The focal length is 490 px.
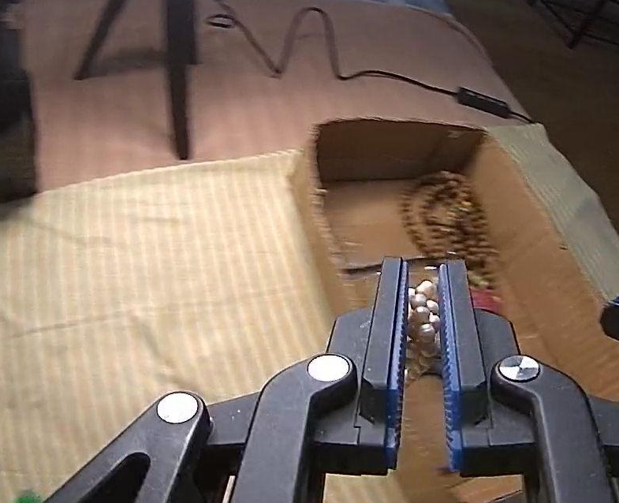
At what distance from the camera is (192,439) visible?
0.249 feet

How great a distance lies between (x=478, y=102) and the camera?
500mm

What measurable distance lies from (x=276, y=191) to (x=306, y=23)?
9.76 inches

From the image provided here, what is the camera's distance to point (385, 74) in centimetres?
48.5

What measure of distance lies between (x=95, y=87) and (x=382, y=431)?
1.250ft

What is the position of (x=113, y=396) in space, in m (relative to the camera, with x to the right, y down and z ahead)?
(-0.111, 0.084, 0.248)

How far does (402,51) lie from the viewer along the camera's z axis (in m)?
0.524

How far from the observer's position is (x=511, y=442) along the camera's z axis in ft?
0.235

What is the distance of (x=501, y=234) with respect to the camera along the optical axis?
370mm

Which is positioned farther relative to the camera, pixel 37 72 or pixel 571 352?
pixel 37 72

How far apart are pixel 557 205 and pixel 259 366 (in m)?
0.333

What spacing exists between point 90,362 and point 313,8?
447 mm

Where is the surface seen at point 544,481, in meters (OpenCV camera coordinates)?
(0.031, 0.036, 0.060)

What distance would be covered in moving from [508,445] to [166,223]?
279mm

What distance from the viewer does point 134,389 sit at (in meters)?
0.254

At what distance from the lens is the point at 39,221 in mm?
286

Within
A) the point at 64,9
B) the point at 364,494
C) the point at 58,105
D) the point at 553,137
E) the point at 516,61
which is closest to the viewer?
the point at 364,494

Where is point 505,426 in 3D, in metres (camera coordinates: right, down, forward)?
(0.031, 0.031, 0.075)

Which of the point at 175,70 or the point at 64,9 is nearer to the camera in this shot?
the point at 175,70

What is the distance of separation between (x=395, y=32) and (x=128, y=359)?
0.479 m

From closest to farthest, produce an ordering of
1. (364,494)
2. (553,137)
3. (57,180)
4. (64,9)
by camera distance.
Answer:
(364,494), (57,180), (64,9), (553,137)

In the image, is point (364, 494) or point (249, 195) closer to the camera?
point (364, 494)

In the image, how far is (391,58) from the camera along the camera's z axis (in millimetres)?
507
